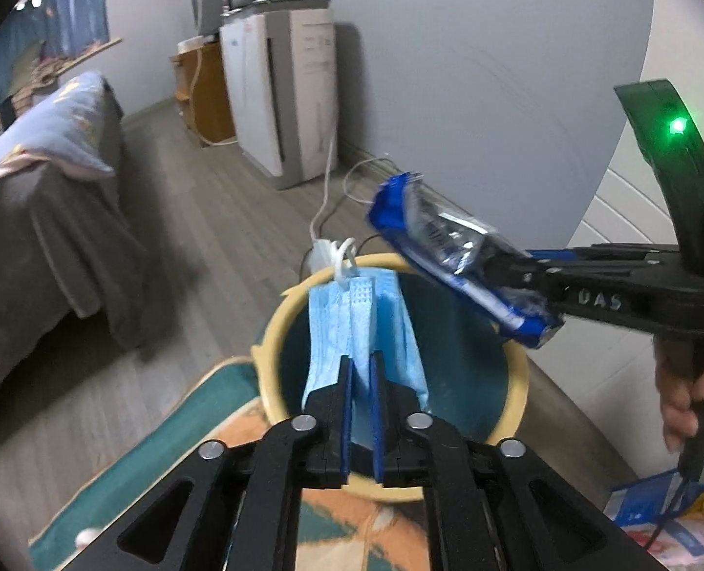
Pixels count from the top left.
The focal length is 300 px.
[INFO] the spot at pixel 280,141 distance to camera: 79.7 centimeters
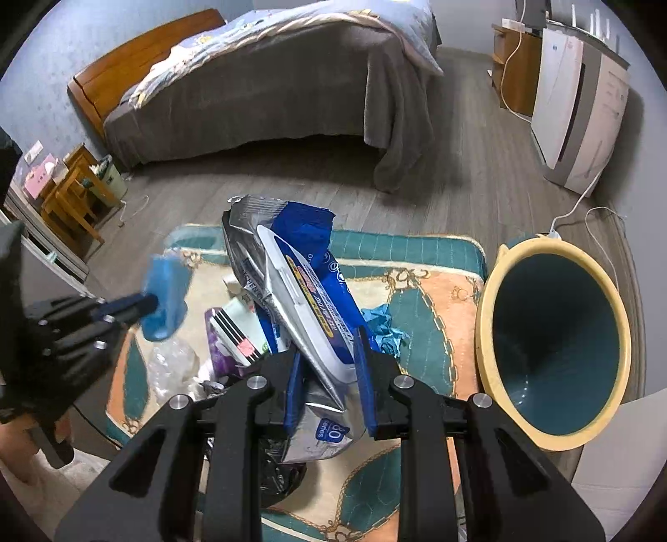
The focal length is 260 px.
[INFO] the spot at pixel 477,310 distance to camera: 25.0 centimeters
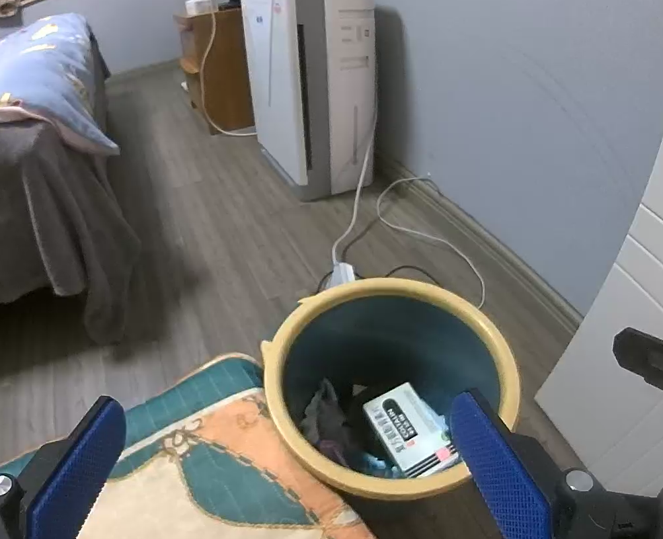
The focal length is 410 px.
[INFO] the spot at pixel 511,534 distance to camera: 7.1 centimeters
